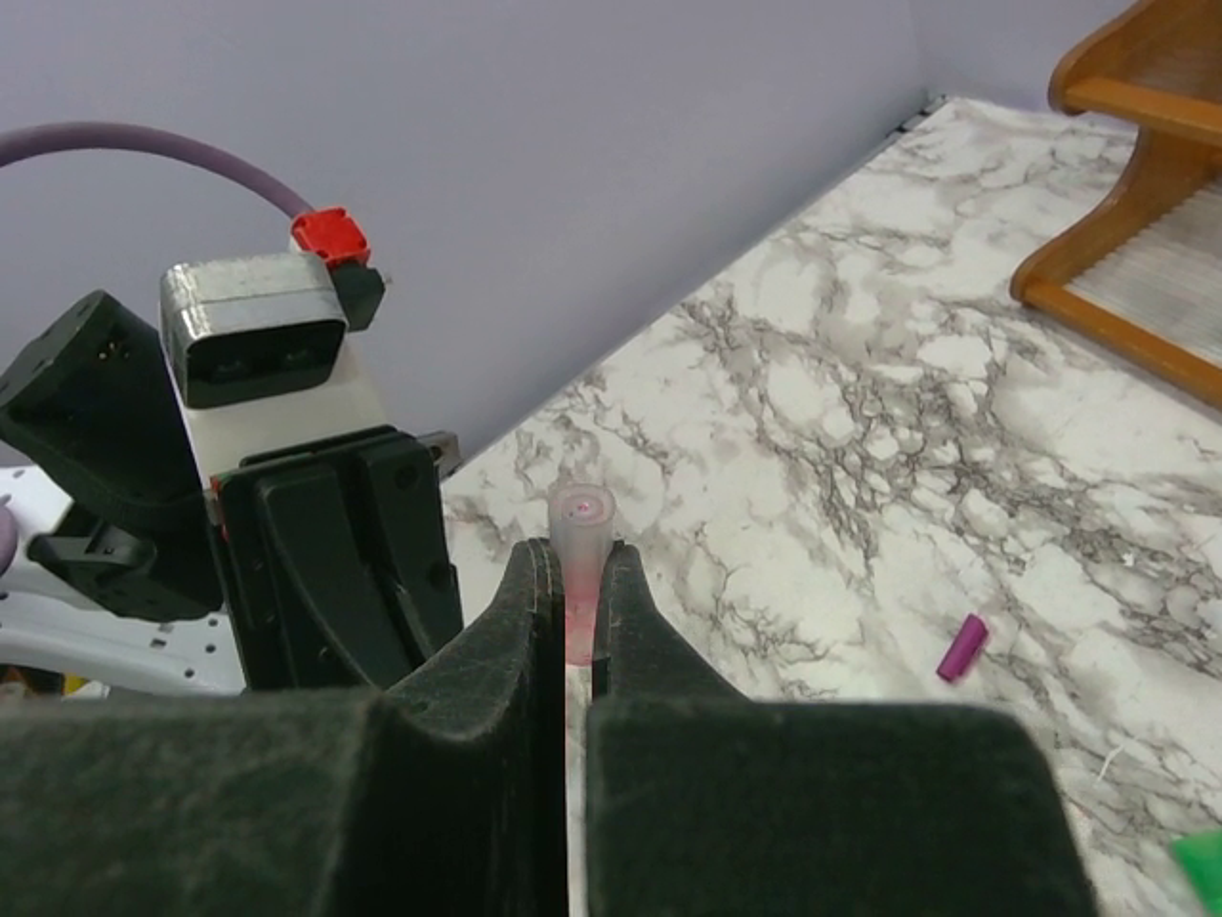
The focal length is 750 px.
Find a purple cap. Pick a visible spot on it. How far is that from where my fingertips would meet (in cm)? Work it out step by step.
Where the fingertips would meet: at (587, 562), depth ≈ 14.9 cm
Purple cap: at (963, 646), depth ≈ 43.6 cm
Forward = object depth − fingertip depth = 43.6 − 14.9 = 28.7 cm
Right of the fingertips ≈ 20.9 cm
Down from the fingertips ≈ 8.8 cm
Straight-line distance = √(forward² + right² + down²) = √(28.7² + 20.9² + 8.8²) = 36.6 cm
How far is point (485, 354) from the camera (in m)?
0.759
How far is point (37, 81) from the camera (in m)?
0.498
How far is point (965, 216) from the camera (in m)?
0.660
